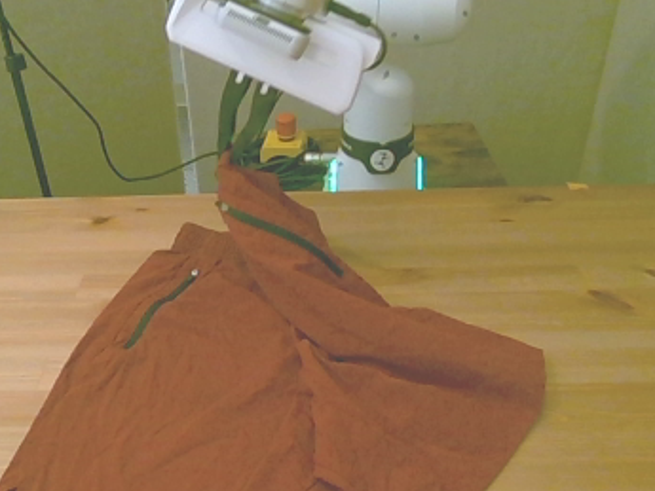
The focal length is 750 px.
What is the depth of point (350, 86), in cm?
71.9
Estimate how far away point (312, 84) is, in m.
0.726
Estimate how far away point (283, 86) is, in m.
0.734
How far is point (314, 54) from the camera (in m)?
0.719
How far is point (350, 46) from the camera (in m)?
0.705
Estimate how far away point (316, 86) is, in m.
0.726
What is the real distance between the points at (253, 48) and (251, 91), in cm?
4.4
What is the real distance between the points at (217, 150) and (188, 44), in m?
0.111
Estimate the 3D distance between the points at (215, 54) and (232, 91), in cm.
4.1
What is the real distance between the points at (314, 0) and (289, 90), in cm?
8.8
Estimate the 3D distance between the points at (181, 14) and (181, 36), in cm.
2.2
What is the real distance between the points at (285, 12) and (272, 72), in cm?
6.0
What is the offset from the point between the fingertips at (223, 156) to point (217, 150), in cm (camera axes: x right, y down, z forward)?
-0.5, -0.4, -1.3
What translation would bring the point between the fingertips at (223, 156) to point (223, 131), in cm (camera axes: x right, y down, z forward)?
0.1, -2.3, -2.2
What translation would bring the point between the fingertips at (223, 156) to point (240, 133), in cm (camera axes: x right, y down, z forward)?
1.9, -2.0, -2.6
